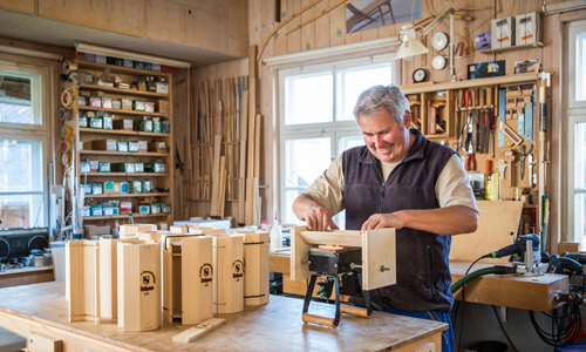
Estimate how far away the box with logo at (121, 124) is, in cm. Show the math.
Edge pixels: (112, 124), (133, 125)
Physical size ~ 24.8 cm
Size in the image = sqrt((133 - 112)**2 + (125 - 124)**2) = 21 px
Focal length ~ 510 px
Distance from the camera = focal length * physical size / size in the image = 510 * 24.8 / 21 = 602.3 cm
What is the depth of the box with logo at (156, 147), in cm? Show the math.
Edge pixels: (148, 146), (166, 147)
Physical size ~ 24.0 cm
Size in the image = sqrt((166 - 148)**2 + (147 - 146)**2) = 18 px
Distance from the camera = focal length * physical size / size in the image = 510 * 24.0 / 18 = 680.0 cm
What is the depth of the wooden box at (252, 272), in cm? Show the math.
Edge pixels: (252, 231), (255, 305)
Physical size ~ 30.5 cm
Size in the image = sqrt((255 - 252)**2 + (305 - 231)**2) = 74 px
Distance from the camera = focal length * physical size / size in the image = 510 * 30.5 / 74 = 210.2 cm
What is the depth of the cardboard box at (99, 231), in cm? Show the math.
Edge pixels: (84, 232), (110, 231)
Physical size ~ 28.7 cm
Size in the image = sqrt((110 - 84)**2 + (232 - 231)**2) = 26 px
Distance from the camera = focal length * physical size / size in the image = 510 * 28.7 / 26 = 563.0 cm
